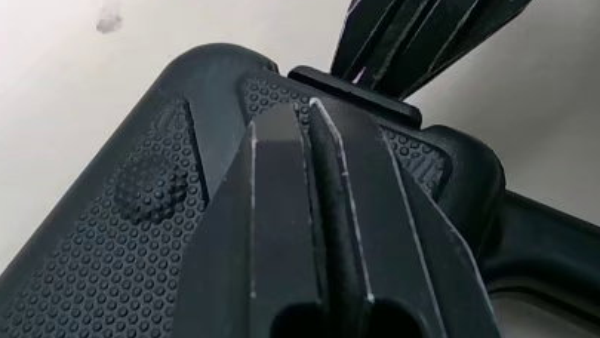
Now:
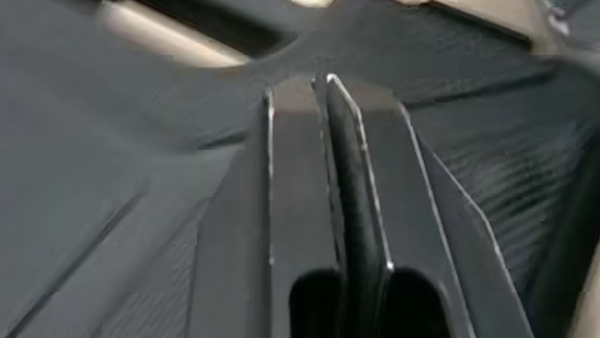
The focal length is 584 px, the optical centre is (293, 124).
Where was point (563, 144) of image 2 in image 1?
moved
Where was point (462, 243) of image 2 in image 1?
on the gripper
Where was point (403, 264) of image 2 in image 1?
on the gripper
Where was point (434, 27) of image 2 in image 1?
moved
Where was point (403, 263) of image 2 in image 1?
on the gripper
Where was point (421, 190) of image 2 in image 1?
on the gripper
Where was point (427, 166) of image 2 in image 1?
on the gripper
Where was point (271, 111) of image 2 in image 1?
on the gripper
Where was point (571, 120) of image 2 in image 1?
moved
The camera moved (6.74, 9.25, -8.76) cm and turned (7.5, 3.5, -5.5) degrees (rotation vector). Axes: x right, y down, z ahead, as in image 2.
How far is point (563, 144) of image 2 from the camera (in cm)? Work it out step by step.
Same point in image 1: it moved, so can't triangulate
Depth ≈ 13.5 cm
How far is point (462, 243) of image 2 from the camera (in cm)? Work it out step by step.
Same point in image 1: it moves with the camera, so can't triangulate
Depth ≈ 6.3 cm
